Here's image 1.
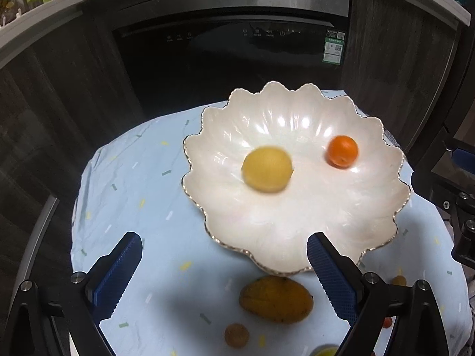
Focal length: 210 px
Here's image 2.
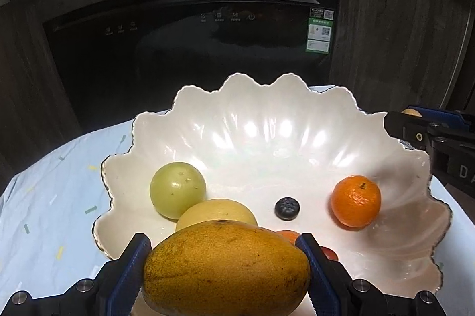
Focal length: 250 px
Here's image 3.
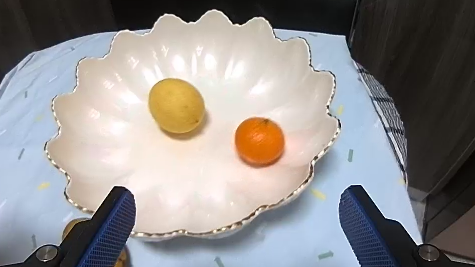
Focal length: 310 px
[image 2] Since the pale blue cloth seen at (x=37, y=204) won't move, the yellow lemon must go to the left in the image to meet it.
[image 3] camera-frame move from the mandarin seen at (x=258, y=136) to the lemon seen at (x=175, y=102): 3.2 in to the left, 1.2 in up and 0.9 in forward
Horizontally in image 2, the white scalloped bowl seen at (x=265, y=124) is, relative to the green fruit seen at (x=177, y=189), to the right.
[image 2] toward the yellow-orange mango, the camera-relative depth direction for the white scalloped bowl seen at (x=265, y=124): closer
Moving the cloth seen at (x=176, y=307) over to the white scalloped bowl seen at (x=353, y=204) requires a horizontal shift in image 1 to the right.
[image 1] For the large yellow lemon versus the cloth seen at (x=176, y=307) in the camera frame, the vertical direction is up.
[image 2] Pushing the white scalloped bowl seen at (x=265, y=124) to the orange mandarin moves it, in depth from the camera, closer
